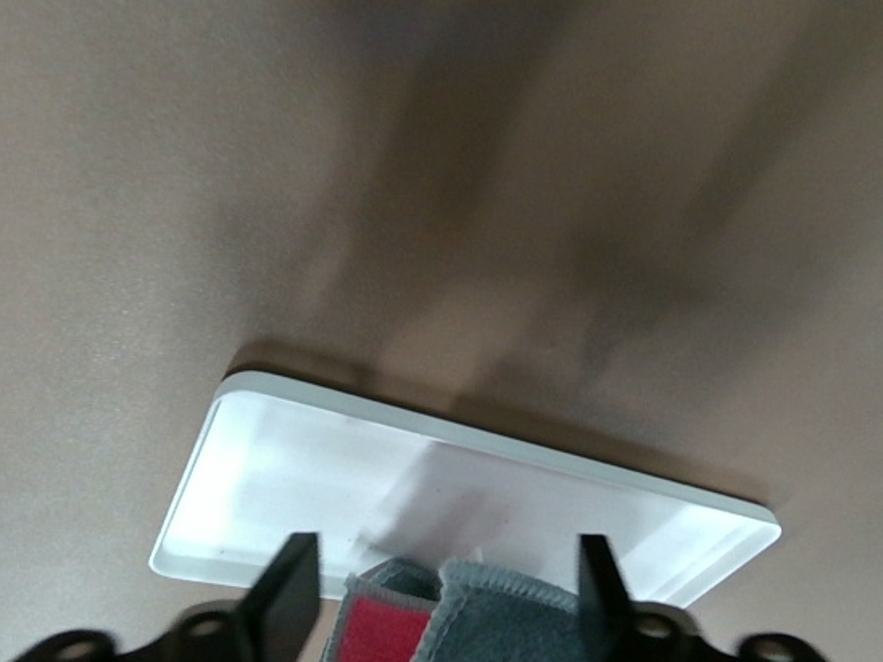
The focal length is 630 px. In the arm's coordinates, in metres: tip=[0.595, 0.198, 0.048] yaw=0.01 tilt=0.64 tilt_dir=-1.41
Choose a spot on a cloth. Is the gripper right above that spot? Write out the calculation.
Cloth: pixel (451, 640)
Spot straight below the gripper: (449, 560)
Error right in the image ≈ 0.000 m
Error up in the image ≈ 0.005 m (measured parallel to the ground, though from here the point appears below the landing spot)
Image right, in the arm's axes = (cos(yaw), sin(yaw)) = (cos(0.01), sin(0.01)) = (1.000, 0.010)
Image up, in the arm's axes = (-sin(yaw), cos(yaw)) = (-0.010, 1.000)
Move = error right × image right + error up × image up = 0.000 × (1.000, 0.010) + 0.005 × (-0.010, 1.000) = (0.000, 0.005) m
Target = tip + move = (0.595, 0.198) + (0.000, 0.005) = (0.595, 0.203) m
Length of the move = √(0.000² + 0.005²) = 0.005 m
Lined up (within 0.02 m)? 0.005 < 0.02, so yes
